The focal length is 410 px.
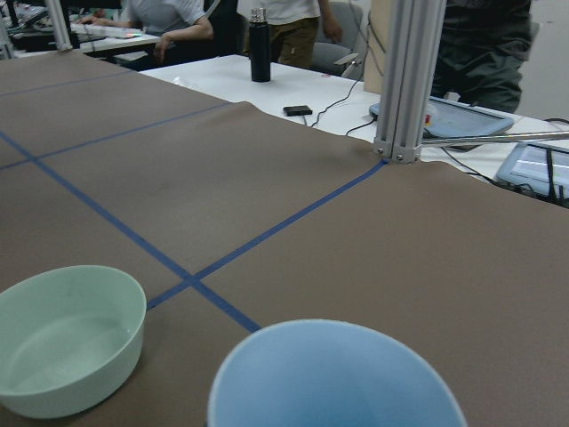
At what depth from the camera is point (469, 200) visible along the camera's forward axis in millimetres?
527

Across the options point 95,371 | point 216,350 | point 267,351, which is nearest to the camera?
point 267,351

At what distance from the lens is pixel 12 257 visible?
423mm

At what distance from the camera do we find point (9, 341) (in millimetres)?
307

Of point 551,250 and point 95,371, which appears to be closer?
point 95,371

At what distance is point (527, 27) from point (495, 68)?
184mm

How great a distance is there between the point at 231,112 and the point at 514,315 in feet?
2.030

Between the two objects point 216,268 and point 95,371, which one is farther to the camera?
point 216,268

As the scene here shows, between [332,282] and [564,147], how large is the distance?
74.7 centimetres

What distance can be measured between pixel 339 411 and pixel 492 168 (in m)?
0.772

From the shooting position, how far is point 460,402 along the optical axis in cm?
28.8

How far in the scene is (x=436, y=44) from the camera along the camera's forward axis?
1.770 feet

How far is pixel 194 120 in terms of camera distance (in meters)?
0.775

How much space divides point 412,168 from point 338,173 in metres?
0.111

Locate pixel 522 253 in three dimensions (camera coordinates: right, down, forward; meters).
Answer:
(0.251, 0.044, 0.432)

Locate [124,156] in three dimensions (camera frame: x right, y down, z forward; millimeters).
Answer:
(-248, -87, 636)

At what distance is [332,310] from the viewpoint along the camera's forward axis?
14.26 inches

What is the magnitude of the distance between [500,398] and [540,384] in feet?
0.121

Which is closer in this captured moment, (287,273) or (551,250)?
(287,273)

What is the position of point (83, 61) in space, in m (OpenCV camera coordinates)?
(-0.585, -0.436, 1.188)

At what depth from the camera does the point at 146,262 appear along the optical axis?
0.417 m

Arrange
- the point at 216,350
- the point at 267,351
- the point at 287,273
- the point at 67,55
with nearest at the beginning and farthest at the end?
the point at 267,351 < the point at 216,350 < the point at 287,273 < the point at 67,55

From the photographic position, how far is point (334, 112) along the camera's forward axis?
1128 millimetres
